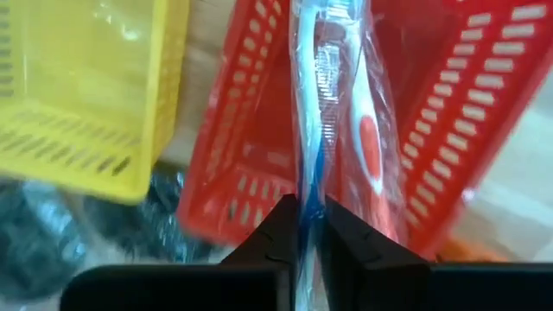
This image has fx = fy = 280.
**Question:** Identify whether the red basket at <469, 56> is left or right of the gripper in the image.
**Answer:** Right.

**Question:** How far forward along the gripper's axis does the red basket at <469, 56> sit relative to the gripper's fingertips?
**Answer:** 45 mm.

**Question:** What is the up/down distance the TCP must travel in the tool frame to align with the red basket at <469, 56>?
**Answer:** 54 mm up.

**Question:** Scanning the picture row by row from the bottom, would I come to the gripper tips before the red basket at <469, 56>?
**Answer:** Yes.

